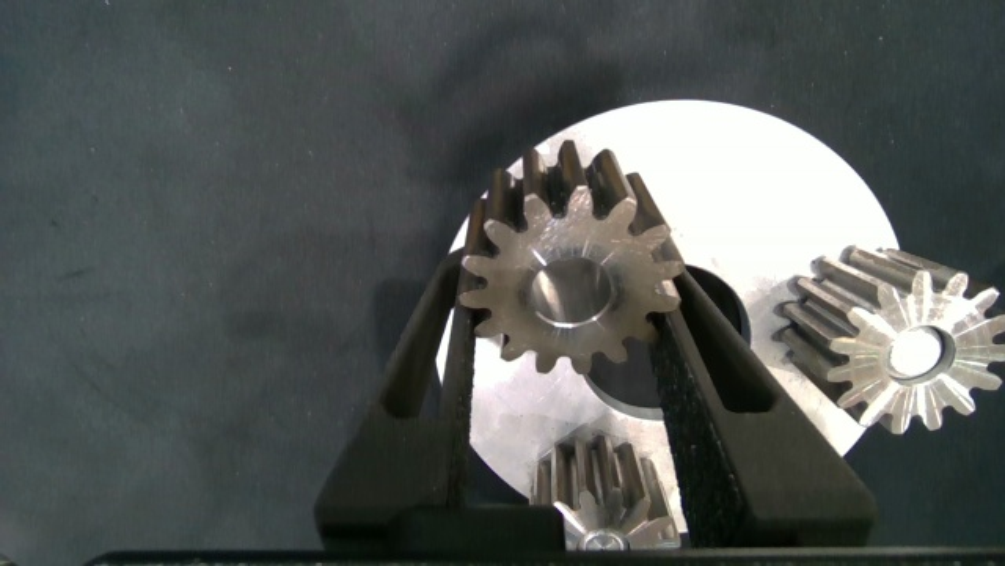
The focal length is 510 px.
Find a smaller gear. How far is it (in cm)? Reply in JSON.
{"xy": [891, 335], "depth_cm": 11.8}
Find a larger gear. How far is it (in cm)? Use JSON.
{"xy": [577, 308], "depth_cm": 10.1}
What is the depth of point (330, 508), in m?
0.066
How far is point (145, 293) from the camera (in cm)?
16.6
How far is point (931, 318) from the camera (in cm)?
11.6
